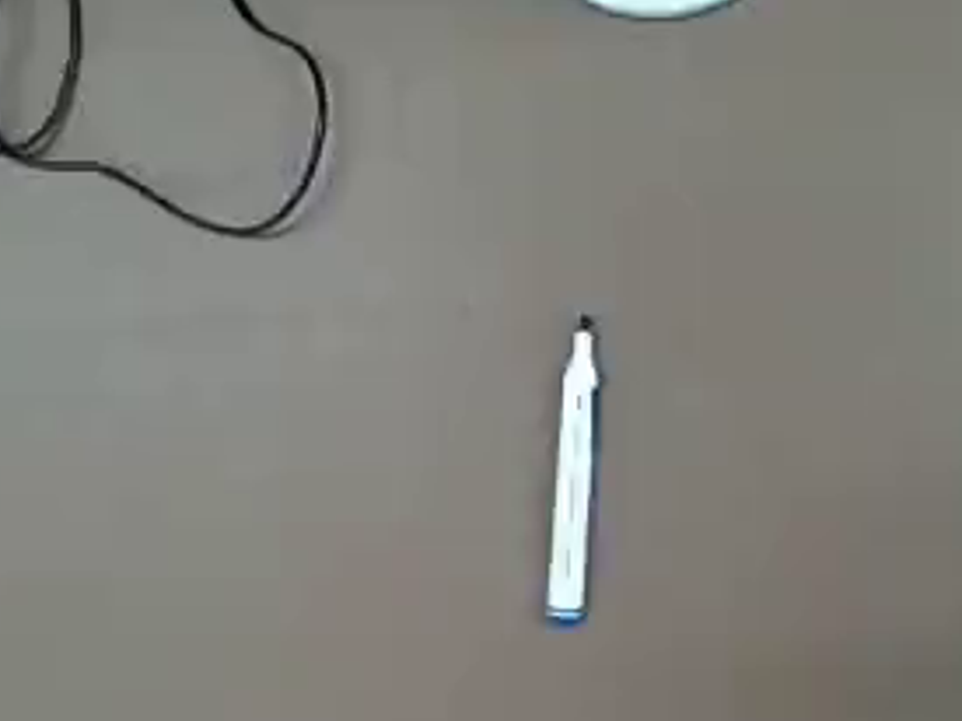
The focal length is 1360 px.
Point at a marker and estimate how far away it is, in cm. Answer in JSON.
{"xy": [571, 474], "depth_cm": 60.5}
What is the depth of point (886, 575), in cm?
61.1
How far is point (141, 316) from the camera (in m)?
0.611
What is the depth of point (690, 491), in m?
0.610
